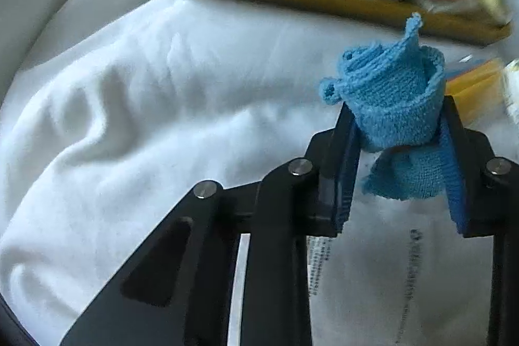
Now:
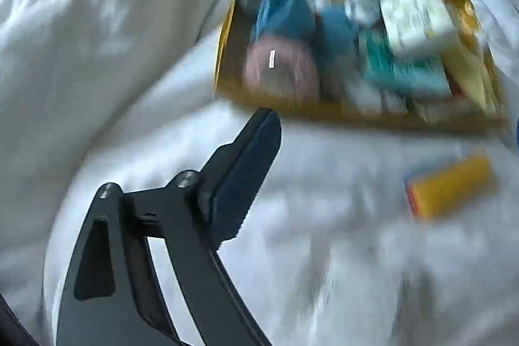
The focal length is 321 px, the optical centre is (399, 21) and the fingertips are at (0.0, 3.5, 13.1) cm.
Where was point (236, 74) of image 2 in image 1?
out of view
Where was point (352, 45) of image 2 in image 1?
out of view
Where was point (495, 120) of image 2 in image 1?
[500, 26]
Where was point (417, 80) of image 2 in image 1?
out of view
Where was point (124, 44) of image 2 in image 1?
out of view
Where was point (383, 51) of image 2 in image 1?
out of view
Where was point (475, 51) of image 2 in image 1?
out of view
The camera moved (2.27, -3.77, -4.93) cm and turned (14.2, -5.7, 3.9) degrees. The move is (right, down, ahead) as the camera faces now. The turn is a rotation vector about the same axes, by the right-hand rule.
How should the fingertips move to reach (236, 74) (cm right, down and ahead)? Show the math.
Match in image 1: out of view, so can't triangulate
Depth ~ 20.2 cm
Right of the camera ~ -11.4 cm
Down from the camera ~ 3.8 cm
Offset = (right, down, depth) - fingertips = (-11.4, 3.8, 20.2) - (0.0, 3.5, 13.1) = (-11.4, 0.3, 7.1) cm
Is that point where the fingertips would close? no
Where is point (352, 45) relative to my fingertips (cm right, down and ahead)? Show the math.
Match in image 1: out of view, so can't triangulate
Depth ~ 24.1 cm
Right of the camera = (x - centre x) * depth / focal length = (352 - 399) * 24.1 / 321 = -3.5 cm
Down from the camera = (y - centre y) * depth / focal length = (45 - 21) * 24.1 / 321 = 1.8 cm
Offset = (right, down, depth) - fingertips = (-3.5, 1.8, 24.1) - (0.0, 3.5, 13.1) = (-3.5, -1.7, 11.0) cm
Is that point where the fingertips would close? no
